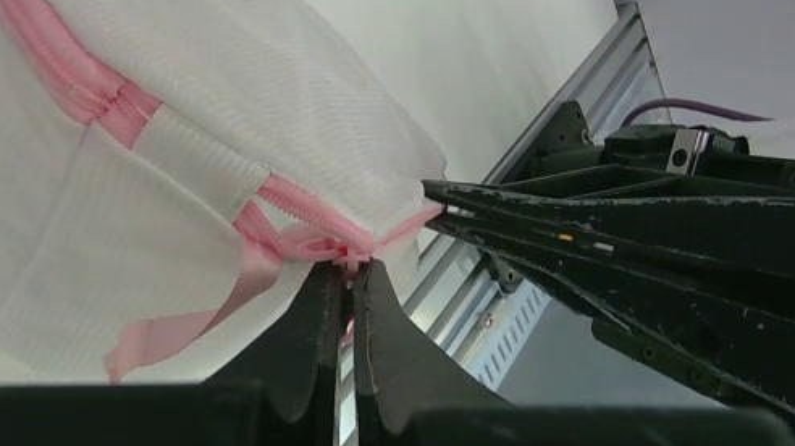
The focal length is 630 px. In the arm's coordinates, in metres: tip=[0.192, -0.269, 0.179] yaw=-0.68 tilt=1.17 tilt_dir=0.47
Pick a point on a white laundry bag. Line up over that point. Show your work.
White laundry bag: pixel (217, 149)
Spot straight below the gripper: (85, 277)
Gap right in the image: about -0.028 m (as if seen from straight overhead; perspective puts the point's pixel right of the landing spot)
Gap up in the image: about 0.029 m
Image right, in the arm's axes = (cos(yaw), sin(yaw)) = (cos(-0.68), sin(-0.68)) = (0.778, -0.629)
Image up, in the arm's axes = (-sin(yaw), cos(yaw)) = (0.629, 0.778)
Move = gap right * image right + gap up * image up = -0.028 * (0.778, -0.629) + 0.029 * (0.629, 0.778) = (-0.004, 0.040) m
Target = tip + move = (0.192, -0.269) + (-0.004, 0.040) = (0.188, -0.229) m
Distance to move = sqrt((-0.004)^2 + 0.040^2) = 0.040 m
Lined up before moving (within 0.02 m)? 0.040 >= 0.02, so no
